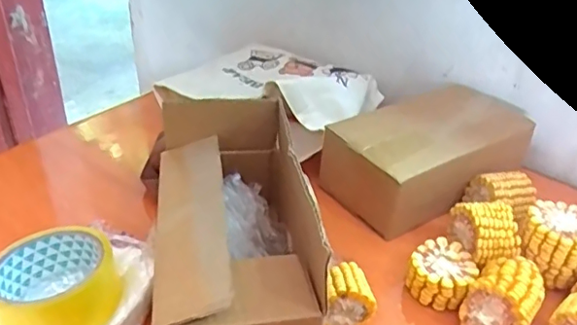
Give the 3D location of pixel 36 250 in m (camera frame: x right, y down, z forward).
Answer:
(-0.208, 0.073, 0.456)

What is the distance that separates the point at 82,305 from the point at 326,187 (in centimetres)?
27.8

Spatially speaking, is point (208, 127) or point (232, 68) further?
point (232, 68)

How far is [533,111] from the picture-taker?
656 mm

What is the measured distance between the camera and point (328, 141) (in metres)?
0.579

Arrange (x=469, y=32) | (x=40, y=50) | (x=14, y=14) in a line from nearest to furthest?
(x=469, y=32) → (x=14, y=14) → (x=40, y=50)

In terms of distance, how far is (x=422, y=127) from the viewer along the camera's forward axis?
0.578 metres

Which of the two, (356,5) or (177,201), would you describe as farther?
(356,5)

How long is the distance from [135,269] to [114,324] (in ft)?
0.149

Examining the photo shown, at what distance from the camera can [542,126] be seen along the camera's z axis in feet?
2.131

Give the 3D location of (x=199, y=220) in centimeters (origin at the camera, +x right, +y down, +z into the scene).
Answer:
(-6.7, 4.3, 41.5)

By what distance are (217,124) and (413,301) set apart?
0.235 metres

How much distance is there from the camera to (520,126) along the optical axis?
603mm

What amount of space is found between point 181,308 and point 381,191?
23.7 cm

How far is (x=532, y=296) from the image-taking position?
425 millimetres

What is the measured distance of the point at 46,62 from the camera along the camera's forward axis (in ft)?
7.698

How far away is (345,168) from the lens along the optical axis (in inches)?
22.11

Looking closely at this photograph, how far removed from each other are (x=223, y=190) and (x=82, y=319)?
0.483 ft

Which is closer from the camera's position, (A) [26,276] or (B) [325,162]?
(A) [26,276]

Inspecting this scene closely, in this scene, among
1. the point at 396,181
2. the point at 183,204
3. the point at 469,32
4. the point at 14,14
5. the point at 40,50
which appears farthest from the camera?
the point at 40,50

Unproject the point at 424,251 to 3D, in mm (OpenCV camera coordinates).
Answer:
(119, 78, 485)

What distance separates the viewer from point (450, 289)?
452mm

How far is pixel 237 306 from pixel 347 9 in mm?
516
